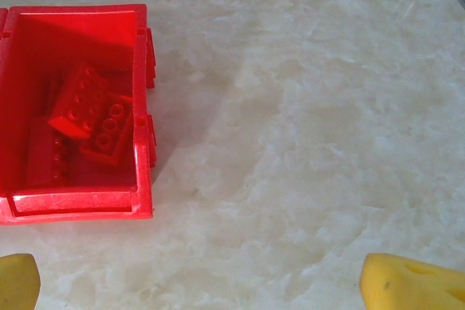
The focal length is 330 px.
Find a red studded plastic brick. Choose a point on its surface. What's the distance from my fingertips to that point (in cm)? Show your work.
Where the fingertips would meet: pixel (201, 270), depth ≈ 9.3 cm
Red studded plastic brick: pixel (105, 147), depth ≈ 28.9 cm
Forward = object depth - fingertip depth = 28.9 - 9.3 = 19.6 cm
Right of the fingertips ≈ -8.3 cm
Down from the fingertips ≈ -3.5 cm
Total distance = sqrt(forward^2 + right^2 + down^2) = sqrt(19.6^2 + (-8.3)^2 + (-3.5)^2) = 21.6 cm
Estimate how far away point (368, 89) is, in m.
0.353
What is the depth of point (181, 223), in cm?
28.3
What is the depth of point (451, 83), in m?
0.360
